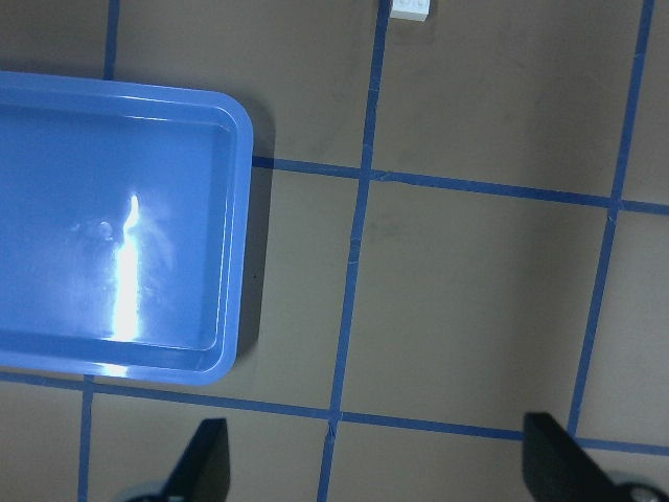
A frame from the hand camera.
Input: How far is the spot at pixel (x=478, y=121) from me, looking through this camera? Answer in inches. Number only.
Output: 17.7
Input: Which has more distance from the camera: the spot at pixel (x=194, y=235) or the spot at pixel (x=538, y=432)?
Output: spot at pixel (x=194, y=235)
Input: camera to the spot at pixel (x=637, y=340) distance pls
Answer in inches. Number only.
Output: 18.7
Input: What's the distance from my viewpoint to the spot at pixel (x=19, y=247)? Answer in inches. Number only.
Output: 18.3
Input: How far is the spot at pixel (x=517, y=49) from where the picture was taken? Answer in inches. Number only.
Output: 17.4
